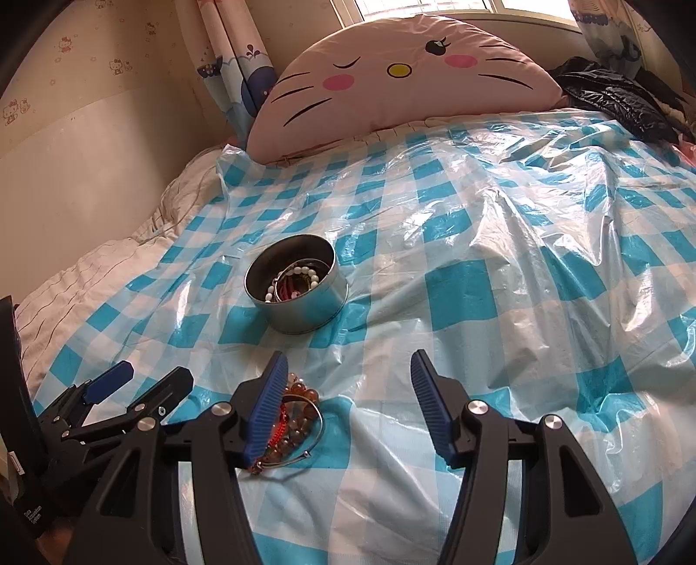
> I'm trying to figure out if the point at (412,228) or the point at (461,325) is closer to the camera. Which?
the point at (461,325)
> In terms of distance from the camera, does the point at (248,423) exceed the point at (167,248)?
no
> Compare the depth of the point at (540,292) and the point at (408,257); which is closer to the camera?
the point at (540,292)
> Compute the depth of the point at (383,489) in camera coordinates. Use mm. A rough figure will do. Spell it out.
one hundred fifteen millimetres
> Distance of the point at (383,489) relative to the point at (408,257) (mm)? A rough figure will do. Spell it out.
two hundred fifteen millimetres
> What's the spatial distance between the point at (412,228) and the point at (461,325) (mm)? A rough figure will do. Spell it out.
one hundred fifty-one millimetres
